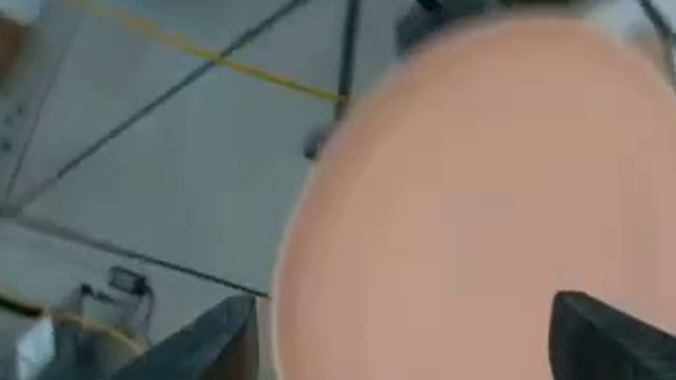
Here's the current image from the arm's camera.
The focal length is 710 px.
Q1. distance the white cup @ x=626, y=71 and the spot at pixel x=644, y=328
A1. There isn't a white cup in this view.

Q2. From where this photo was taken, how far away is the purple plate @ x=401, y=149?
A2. I can't answer that: there isn't a purple plate in the photo.

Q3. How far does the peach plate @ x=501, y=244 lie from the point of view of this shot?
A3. The camera is 268 mm from the peach plate @ x=501, y=244.

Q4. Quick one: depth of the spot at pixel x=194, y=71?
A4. I'd say 2856 mm.

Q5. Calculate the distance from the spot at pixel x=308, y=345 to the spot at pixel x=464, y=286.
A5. Straight line: 69 mm.

